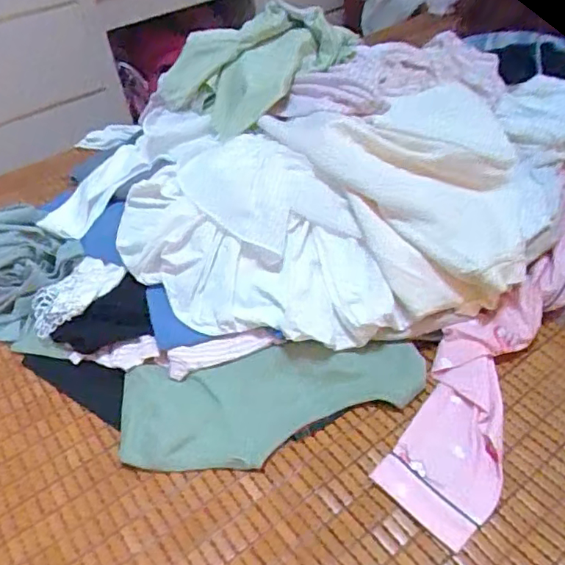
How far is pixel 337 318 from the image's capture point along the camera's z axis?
666 mm

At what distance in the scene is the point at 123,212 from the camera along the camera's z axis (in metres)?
0.831

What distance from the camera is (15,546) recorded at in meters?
0.559

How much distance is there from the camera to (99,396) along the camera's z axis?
69.0 cm

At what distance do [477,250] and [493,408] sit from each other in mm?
182

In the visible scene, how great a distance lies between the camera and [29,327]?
0.778 meters

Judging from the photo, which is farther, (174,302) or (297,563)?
(174,302)

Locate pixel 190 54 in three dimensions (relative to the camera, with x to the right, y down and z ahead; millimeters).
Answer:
(-158, -393, 941)

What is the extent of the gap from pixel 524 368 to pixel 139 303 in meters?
0.505

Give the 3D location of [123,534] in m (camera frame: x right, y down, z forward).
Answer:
(-0.162, 0.257, 0.557)

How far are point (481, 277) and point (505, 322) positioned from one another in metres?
0.083

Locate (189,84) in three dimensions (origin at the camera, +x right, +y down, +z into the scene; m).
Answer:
(-0.155, -0.332, 0.919)

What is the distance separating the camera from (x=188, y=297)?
72.6cm

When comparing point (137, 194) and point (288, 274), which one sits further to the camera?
point (137, 194)

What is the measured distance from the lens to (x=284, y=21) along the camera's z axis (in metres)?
0.890

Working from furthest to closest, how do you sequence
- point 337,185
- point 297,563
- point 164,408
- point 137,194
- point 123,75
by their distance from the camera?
point 123,75 > point 137,194 > point 337,185 > point 164,408 > point 297,563

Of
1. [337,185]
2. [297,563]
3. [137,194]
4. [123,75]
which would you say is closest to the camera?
[297,563]

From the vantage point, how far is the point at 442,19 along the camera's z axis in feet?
5.503

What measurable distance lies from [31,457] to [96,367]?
13.1cm

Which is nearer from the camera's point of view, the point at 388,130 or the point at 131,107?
the point at 388,130

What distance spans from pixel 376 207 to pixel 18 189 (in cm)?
79.1

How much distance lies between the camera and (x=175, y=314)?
72.3cm

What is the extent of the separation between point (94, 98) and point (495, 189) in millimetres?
1614
